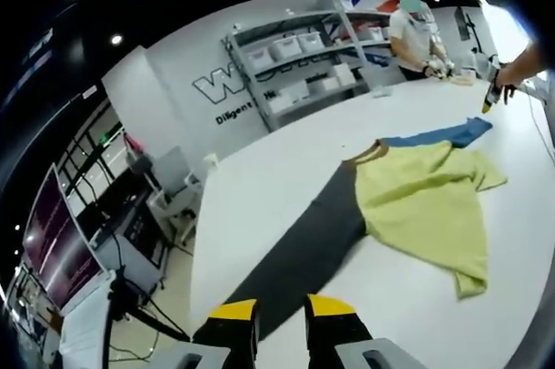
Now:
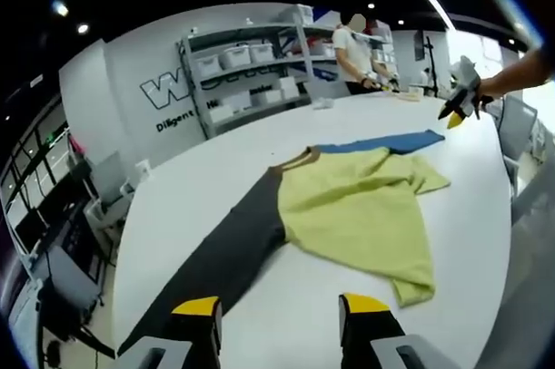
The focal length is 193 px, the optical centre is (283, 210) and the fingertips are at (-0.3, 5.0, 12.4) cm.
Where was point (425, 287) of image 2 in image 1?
[480, 281]
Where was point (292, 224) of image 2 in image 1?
[371, 217]
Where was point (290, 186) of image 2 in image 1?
[365, 180]
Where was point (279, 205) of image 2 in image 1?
[357, 199]
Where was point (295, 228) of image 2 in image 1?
[374, 222]
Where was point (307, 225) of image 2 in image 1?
[384, 218]
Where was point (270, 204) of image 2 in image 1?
[348, 197]
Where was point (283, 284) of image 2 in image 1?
[364, 273]
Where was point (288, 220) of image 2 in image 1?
[367, 214]
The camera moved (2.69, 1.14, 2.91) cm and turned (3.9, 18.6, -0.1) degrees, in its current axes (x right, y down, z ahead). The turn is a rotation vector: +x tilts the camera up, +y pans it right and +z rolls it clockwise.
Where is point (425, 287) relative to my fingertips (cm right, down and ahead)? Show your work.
Same point in image 1: (480, 281)
Lens distortion: too large to triangulate
Depth by eye ≈ 15.3 cm
Right of the camera ≈ 15.2 cm
Down from the camera ≈ 8.3 cm
Offset = (right, down, depth) - fingertips = (15.2, 8.3, 15.3) - (-0.3, 5.0, 12.4) = (15.5, 3.3, 2.9) cm
Would closing now pinch that exact spot? no
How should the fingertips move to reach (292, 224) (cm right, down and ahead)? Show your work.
Same point in image 1: (371, 217)
Lens distortion: too large to triangulate
Depth by eye ≈ 26.6 cm
Right of the camera = (x - centre x) · depth / focal length = (292 - 283) · 26.6 / 193 = 1.2 cm
Down from the camera = (y - centre y) · depth / focal length = (224 - 210) · 26.6 / 193 = 1.9 cm
Offset = (right, down, depth) - fingertips = (1.2, 1.9, 26.6) - (-0.3, 5.0, 12.4) = (1.5, -3.1, 14.2) cm
Would closing now pinch that exact spot? no
